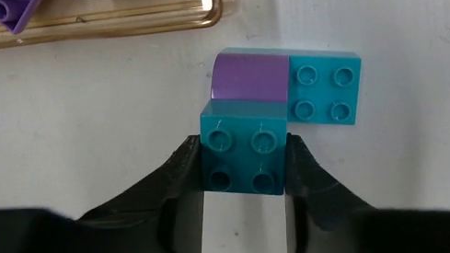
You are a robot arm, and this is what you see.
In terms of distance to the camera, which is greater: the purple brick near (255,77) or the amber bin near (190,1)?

the amber bin

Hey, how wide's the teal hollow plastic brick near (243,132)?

~0.029 meters

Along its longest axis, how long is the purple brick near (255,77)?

~0.031 meters

